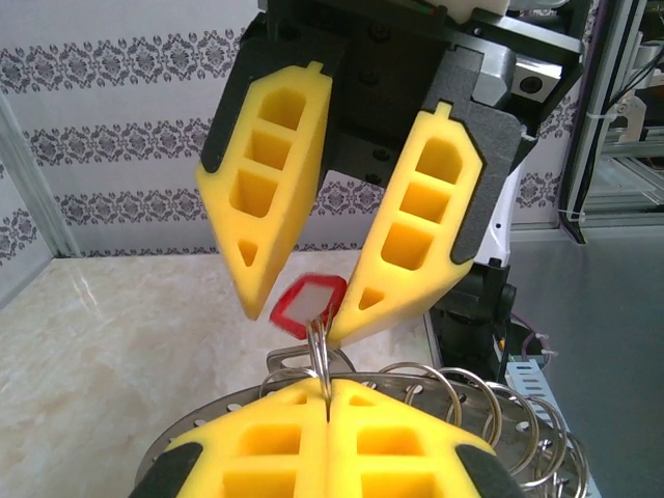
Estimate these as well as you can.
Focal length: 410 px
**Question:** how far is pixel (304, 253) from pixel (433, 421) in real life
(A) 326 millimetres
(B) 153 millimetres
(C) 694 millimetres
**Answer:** C

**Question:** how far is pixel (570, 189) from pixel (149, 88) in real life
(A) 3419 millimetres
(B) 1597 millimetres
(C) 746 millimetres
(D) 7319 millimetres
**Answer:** C

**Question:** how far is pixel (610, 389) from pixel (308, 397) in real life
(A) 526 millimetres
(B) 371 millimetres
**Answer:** A

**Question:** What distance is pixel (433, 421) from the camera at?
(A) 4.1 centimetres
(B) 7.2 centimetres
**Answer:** B

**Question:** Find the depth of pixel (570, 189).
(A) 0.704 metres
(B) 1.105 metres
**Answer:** A

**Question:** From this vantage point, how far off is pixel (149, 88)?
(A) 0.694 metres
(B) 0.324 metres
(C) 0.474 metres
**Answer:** A

